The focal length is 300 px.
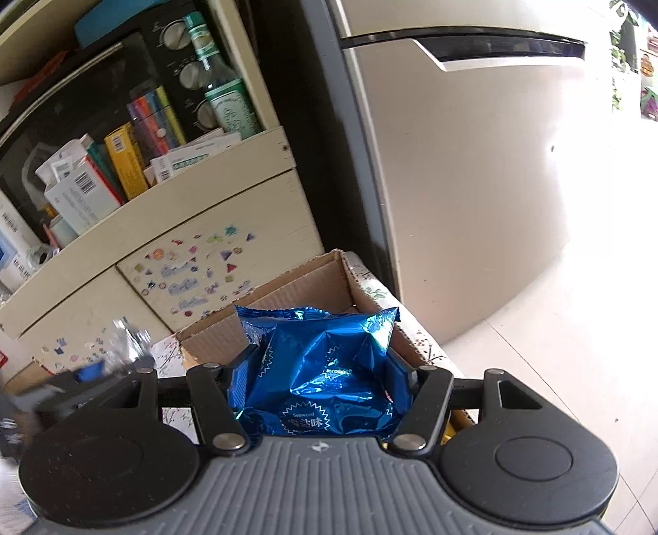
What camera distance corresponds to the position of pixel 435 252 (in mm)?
390

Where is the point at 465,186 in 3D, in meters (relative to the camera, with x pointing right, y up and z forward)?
(0.185, 0.120, 0.344)

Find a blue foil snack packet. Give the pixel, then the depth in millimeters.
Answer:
(321, 371), 127 millimeters

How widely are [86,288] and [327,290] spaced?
32.8 centimetres

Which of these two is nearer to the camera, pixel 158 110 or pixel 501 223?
pixel 158 110

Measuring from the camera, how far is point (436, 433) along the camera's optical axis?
0.191 ft

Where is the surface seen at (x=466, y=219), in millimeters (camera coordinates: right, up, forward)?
(201, 84, 376)

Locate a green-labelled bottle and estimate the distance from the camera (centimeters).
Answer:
(222, 78), 31.1 centimeters

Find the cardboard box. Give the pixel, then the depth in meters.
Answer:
(288, 288), 0.301 meters

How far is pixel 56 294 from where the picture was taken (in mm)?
313

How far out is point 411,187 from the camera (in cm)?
32.2

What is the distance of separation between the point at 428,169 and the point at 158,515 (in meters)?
0.358

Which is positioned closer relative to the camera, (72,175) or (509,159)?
(72,175)

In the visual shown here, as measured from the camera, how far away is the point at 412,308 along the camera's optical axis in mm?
443

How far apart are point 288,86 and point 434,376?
0.445 metres

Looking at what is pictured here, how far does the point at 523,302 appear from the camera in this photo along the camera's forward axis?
1.934 feet

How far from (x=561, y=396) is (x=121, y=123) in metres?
0.858

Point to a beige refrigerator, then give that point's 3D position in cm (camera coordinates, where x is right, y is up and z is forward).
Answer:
(473, 185), at (20.0, 12.4, 34.8)

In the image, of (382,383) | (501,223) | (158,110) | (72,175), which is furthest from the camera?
(501,223)

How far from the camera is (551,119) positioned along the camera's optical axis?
33.3cm

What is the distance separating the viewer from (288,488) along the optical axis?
44 mm
